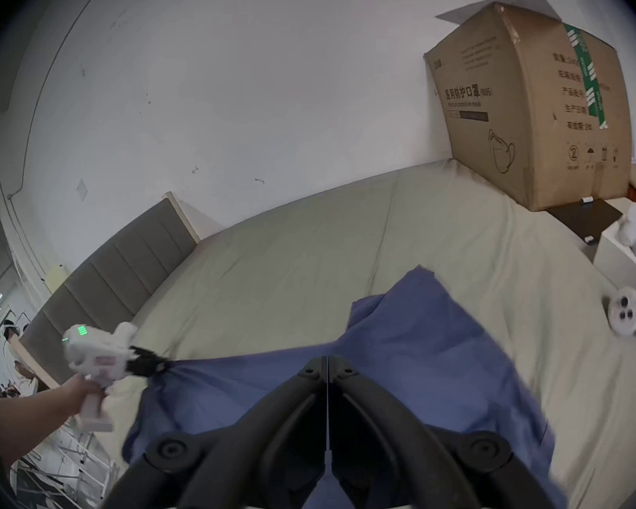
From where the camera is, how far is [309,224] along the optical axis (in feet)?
2.422

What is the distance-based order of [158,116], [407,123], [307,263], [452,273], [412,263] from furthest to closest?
1. [158,116]
2. [407,123]
3. [307,263]
4. [412,263]
5. [452,273]

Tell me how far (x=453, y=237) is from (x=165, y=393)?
662 millimetres

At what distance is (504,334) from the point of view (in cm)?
20.9

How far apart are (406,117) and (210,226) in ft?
3.973

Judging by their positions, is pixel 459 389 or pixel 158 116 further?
pixel 158 116

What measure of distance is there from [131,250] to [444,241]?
124.9 cm

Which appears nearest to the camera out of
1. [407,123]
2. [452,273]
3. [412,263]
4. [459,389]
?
[459,389]

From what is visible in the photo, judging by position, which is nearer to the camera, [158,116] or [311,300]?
[311,300]

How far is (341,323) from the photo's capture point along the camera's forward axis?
0.341 m

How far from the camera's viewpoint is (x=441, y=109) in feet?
2.441

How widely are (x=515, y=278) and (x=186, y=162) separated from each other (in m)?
1.428

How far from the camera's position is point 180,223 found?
3.901ft

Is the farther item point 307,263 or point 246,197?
point 246,197

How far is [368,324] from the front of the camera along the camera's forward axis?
30.2cm

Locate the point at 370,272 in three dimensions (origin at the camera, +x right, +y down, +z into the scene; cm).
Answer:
(10.1, 3.3, 41.7)

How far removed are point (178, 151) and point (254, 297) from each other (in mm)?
1071

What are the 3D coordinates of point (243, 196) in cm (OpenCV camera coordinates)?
(-39.7, -31.1, 113.4)

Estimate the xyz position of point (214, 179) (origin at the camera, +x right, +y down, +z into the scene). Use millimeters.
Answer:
(-564, -413, 1096)

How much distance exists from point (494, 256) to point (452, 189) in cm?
34.2

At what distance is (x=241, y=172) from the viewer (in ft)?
3.475

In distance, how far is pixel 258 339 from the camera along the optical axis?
38.2 centimetres

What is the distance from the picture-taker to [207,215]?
1228mm
